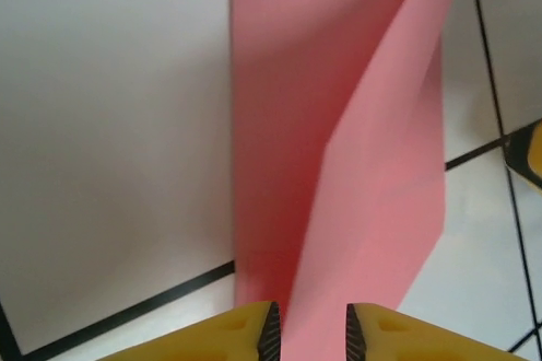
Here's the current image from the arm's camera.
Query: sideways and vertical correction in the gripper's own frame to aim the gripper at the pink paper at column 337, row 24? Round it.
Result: Right: 1 cm / up: 5 cm.
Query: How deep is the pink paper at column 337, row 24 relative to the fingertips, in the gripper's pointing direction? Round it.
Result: Approximately 9 cm.
